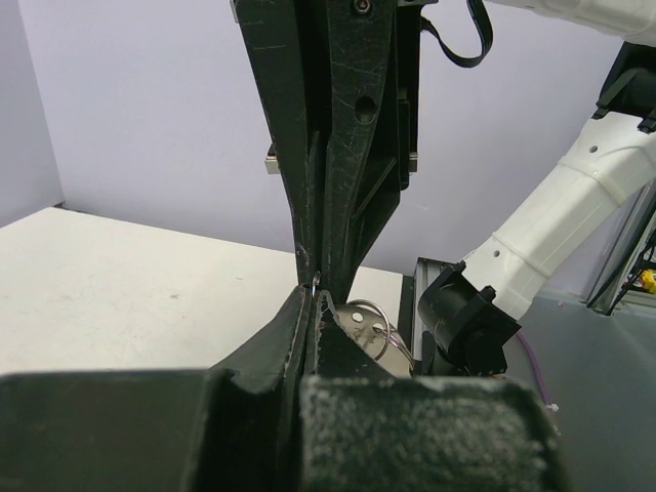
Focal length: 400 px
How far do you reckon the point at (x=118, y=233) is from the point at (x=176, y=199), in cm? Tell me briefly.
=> The point at (x=118, y=233) and the point at (x=176, y=199) sit about 12.4 cm from each other.
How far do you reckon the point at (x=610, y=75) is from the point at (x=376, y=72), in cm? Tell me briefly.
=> The point at (x=610, y=75) and the point at (x=376, y=72) sit about 34.3 cm from each other.
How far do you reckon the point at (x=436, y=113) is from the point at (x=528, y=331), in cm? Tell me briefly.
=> The point at (x=436, y=113) and the point at (x=528, y=331) sit about 35.4 cm from each other.
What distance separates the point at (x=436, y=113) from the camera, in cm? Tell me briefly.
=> Along the camera's viewing axis, the point at (x=436, y=113) is 61.6 cm out.
